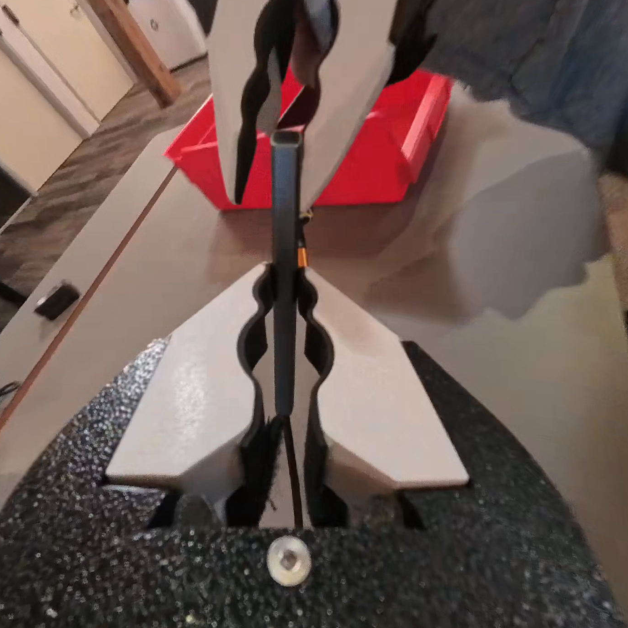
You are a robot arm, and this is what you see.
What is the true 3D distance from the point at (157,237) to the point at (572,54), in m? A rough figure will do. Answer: 0.50 meters
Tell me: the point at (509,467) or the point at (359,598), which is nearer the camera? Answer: the point at (359,598)
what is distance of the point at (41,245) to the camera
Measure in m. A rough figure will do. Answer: 2.59 meters
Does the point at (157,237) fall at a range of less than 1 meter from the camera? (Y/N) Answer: Y
